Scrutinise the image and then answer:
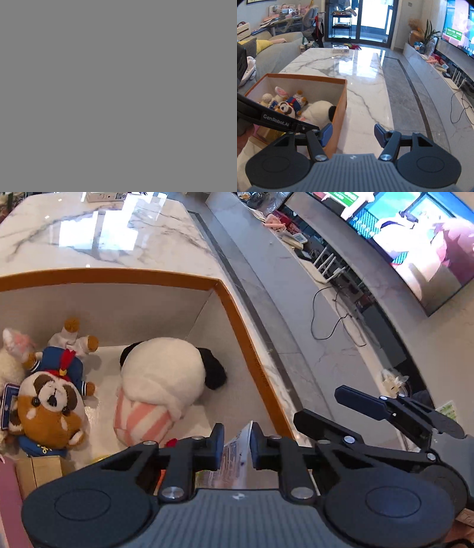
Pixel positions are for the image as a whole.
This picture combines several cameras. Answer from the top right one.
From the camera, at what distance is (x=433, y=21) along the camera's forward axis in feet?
3.837

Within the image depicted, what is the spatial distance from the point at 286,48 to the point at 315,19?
92.2cm

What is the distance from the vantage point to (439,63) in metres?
1.193

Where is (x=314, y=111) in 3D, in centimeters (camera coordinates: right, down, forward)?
(-9.7, 2.8, 25.7)

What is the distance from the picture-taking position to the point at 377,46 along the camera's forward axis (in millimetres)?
2501

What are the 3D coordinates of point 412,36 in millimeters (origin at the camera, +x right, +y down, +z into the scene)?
(1139, -1217, 1686)

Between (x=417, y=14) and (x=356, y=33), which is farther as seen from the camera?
(x=356, y=33)

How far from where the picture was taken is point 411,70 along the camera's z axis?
165.0cm

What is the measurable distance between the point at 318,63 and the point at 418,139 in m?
0.649

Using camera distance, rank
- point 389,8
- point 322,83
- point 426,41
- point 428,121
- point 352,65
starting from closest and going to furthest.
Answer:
point 322,83 → point 352,65 → point 428,121 → point 426,41 → point 389,8

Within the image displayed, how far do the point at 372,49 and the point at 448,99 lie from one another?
1.941m

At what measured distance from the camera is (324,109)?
10.19 inches

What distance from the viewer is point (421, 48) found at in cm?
147.6

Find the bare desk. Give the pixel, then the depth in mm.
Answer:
(364, 74), 559 mm

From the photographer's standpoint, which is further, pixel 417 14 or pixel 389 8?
pixel 389 8

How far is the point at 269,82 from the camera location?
12.52 inches

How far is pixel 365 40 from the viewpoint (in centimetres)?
250.5

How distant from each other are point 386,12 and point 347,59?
7.970 ft
